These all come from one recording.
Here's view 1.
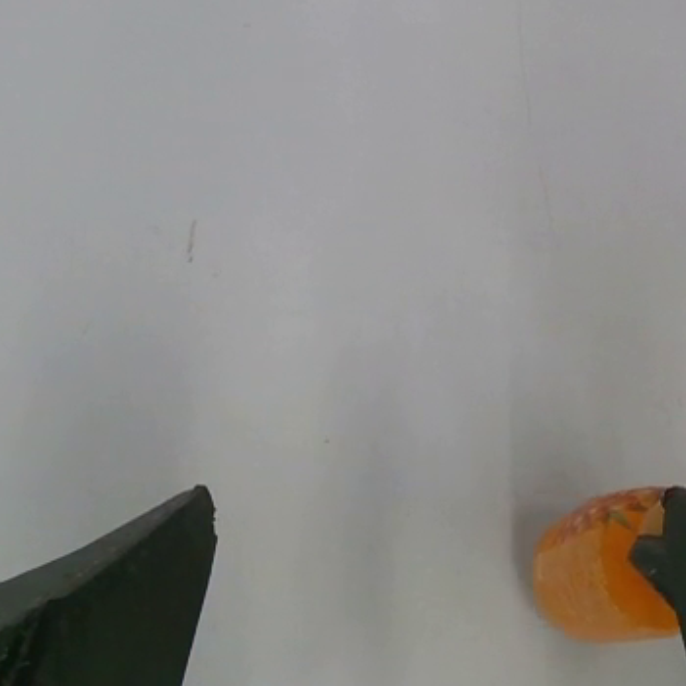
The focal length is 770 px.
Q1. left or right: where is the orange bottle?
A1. Right

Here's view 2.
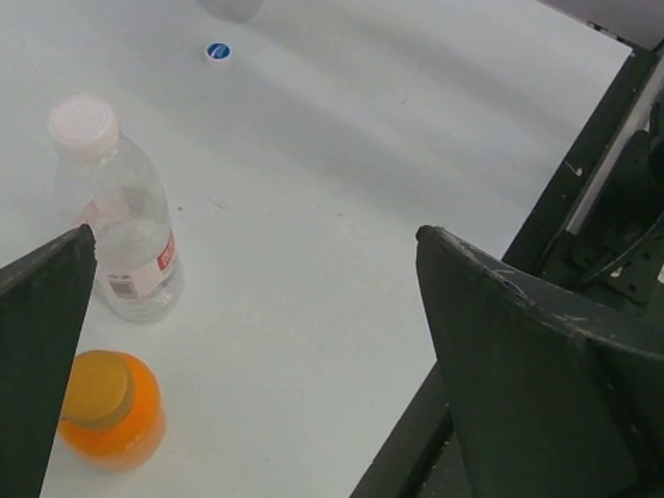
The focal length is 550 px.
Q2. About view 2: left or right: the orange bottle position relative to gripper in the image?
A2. Left

